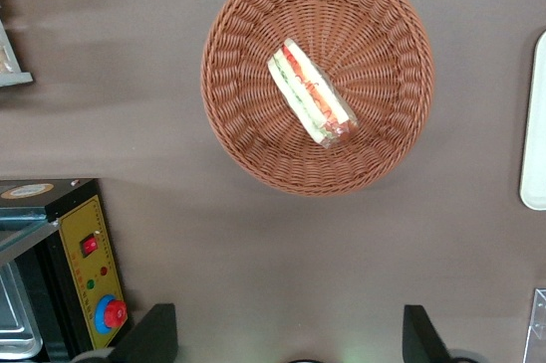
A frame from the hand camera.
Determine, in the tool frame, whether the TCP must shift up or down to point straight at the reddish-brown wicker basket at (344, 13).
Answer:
You'd move up.
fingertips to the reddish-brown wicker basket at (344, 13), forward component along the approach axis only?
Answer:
About 14.6 in, forward only.
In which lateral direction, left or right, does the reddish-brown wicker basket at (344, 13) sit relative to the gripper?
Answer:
Easy: right.
